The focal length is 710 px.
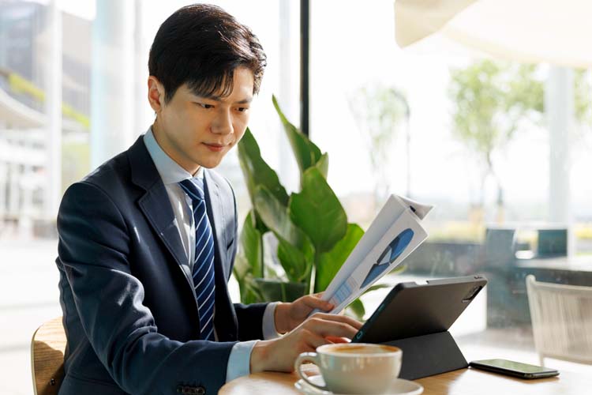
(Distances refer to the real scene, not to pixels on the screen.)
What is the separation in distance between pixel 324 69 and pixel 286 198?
1323mm

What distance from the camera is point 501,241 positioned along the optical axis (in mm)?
3236

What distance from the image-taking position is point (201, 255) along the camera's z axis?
65.1 inches

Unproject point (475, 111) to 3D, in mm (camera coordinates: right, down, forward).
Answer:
(831, -396, 3277)

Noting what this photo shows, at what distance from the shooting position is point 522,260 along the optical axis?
3188mm

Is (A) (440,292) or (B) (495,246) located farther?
(B) (495,246)

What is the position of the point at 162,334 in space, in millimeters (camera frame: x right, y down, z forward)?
(-264, 270, 1396)

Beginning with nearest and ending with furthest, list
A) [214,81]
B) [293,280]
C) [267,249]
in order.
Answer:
1. [214,81]
2. [293,280]
3. [267,249]

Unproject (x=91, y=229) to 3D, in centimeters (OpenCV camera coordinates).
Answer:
(-40, 6, 138)

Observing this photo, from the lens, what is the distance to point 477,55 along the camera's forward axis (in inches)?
107

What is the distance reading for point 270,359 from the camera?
120 cm

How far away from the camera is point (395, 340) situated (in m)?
1.20

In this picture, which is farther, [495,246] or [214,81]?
[495,246]

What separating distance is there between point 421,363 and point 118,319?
541 millimetres

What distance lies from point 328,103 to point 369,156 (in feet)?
1.33

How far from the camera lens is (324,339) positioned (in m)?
1.16

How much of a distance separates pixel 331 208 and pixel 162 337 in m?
1.35

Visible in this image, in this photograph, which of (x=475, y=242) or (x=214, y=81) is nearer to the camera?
(x=214, y=81)

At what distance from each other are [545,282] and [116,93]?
2.10 metres

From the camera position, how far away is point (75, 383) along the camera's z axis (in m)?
1.45

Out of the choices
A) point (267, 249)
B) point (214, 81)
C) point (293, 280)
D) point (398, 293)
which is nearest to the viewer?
point (398, 293)

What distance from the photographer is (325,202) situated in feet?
8.29

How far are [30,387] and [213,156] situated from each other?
6.19 ft
